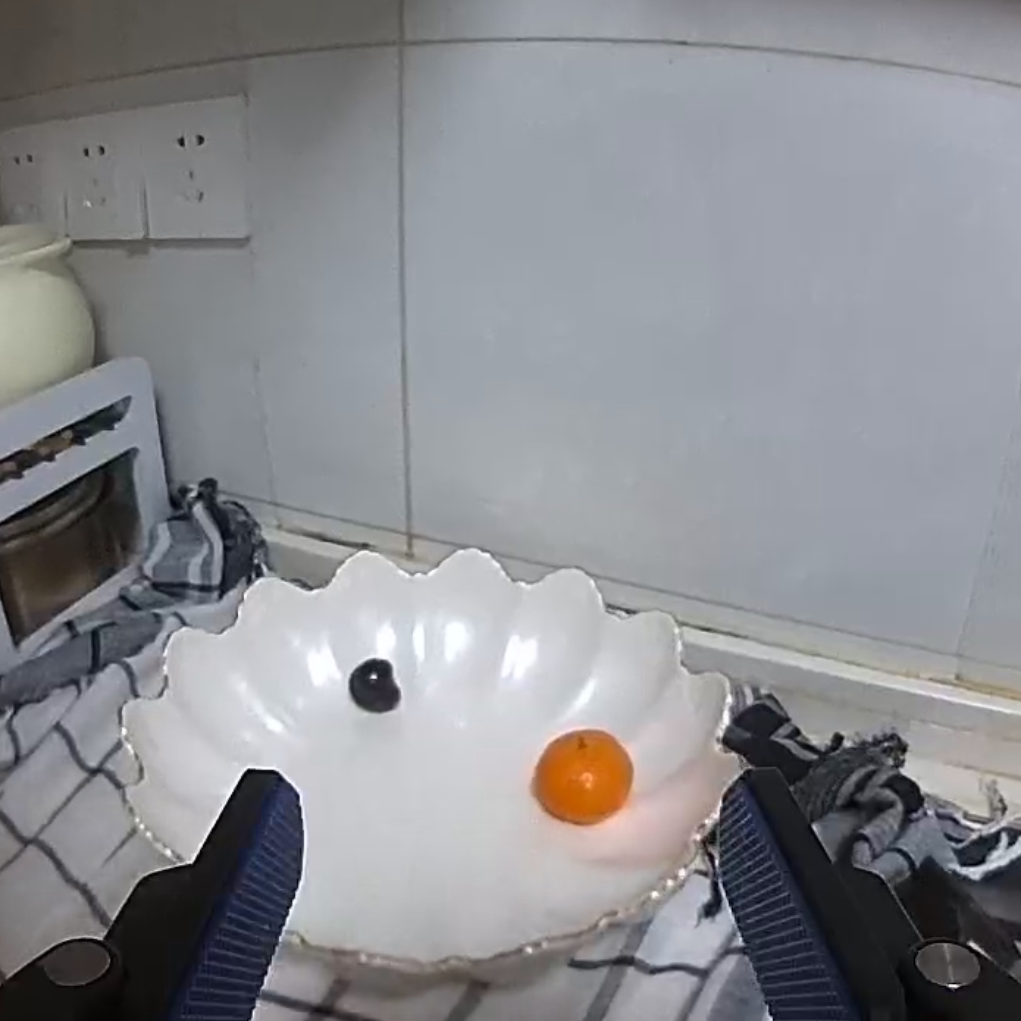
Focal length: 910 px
Measure the width of the small orange fruit near <582, 780> from the image. Answer in cm. -> 4.7 cm
Estimate, in the real 3D scene, the distance from the white scalloped bowl near <435, 861> to the small orange fruit near <582, 780>. Answer in cm. -> 7.8 cm
